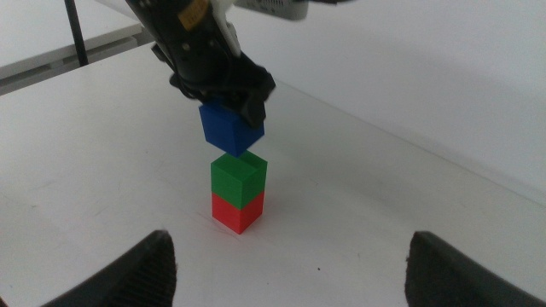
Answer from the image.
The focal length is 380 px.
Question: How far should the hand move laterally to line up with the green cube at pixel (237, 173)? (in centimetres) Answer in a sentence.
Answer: Relative to the jaws, the side-to-side position of the green cube at pixel (237, 173) is 4.9 cm to the left.

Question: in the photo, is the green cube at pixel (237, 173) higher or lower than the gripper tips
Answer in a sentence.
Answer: In the photo, the green cube at pixel (237, 173) appears higher than the gripper tips.

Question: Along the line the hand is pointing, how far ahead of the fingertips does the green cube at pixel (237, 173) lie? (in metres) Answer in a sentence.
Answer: The axial distance from the jaws to the green cube at pixel (237, 173) is 0.327 m.

